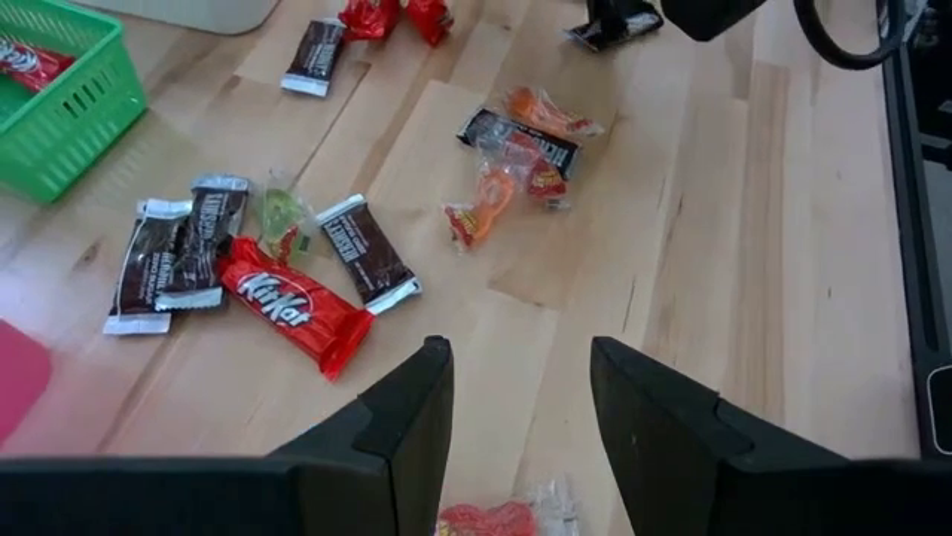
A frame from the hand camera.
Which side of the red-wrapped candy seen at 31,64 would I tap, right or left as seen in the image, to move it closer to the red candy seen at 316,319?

left

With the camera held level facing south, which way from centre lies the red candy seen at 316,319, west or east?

east

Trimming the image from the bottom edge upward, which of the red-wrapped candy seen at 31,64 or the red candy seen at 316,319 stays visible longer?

the red-wrapped candy

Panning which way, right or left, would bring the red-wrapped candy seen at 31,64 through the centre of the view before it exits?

left

